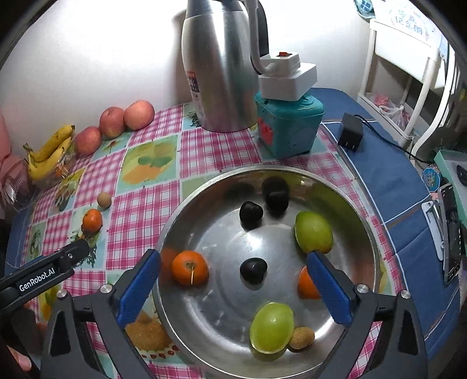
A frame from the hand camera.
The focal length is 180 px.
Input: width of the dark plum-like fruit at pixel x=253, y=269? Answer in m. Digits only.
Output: 0.027
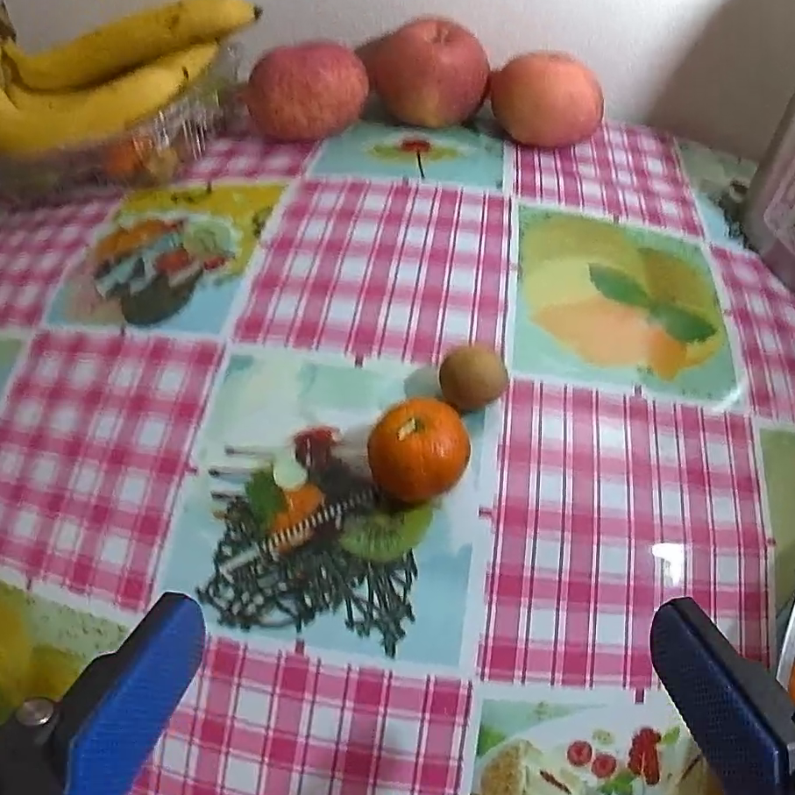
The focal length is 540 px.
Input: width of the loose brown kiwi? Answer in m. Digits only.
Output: 0.027
